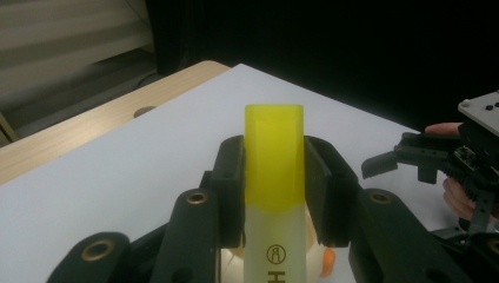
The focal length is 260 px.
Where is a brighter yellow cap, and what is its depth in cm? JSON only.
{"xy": [274, 120], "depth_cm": 8.5}
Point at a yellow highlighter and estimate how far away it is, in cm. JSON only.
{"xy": [274, 195], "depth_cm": 8.4}
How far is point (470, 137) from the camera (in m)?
0.23
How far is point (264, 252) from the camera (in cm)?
8.1
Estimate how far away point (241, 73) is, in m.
0.56
